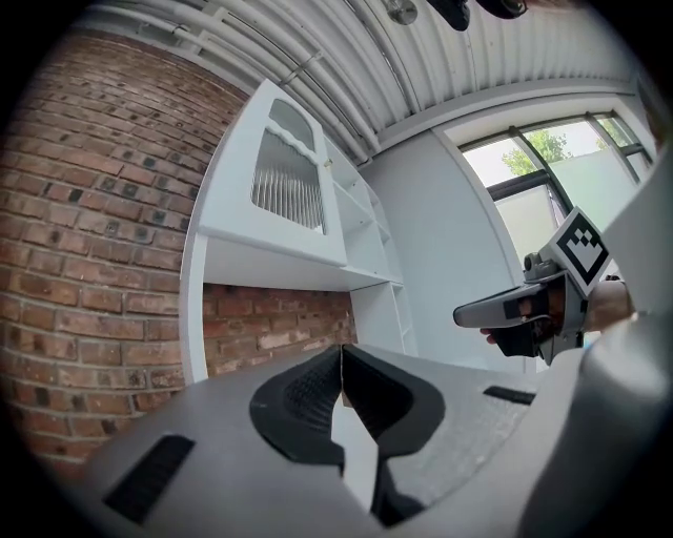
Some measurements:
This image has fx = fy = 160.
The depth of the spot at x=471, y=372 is 47 millimetres.
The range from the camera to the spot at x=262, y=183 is 241 millimetres.
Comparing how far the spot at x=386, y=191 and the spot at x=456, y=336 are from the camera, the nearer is the spot at x=456, y=336.
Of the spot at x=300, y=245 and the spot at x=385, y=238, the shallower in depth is the spot at x=300, y=245.
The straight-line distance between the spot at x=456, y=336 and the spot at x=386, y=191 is 1398 millimetres.
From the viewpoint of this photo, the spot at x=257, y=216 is 208 millimetres away.
